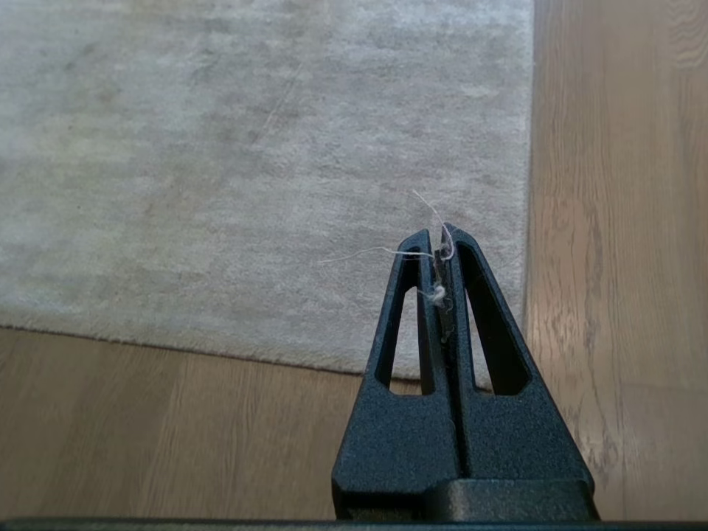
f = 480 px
Estimate the camera's range to the spot at column 696, row 481.
58.6 cm
Does the gap between the lens and the spot at column 43, row 315 exceed 100 cm? (Y/N)
N
Assess if the spot at column 255, row 391 is at a larger distance from the camera than the spot at column 62, row 45. (Y/N)
N
